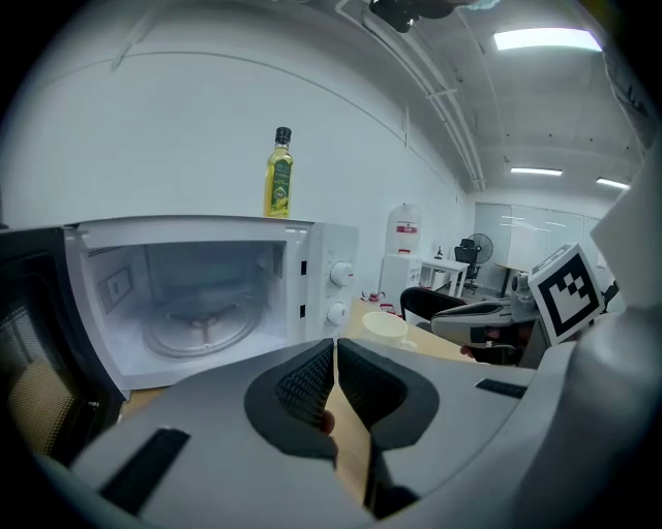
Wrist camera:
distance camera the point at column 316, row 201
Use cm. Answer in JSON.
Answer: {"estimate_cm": 96.1}
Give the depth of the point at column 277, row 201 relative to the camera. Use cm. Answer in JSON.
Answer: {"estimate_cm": 28.1}
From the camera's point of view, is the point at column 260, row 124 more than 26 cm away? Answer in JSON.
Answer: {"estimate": true}
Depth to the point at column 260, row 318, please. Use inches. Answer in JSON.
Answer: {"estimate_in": 11.9}
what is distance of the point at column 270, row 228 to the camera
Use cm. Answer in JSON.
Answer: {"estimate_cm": 19.9}
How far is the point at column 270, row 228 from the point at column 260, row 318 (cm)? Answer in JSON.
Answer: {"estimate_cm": 20.6}
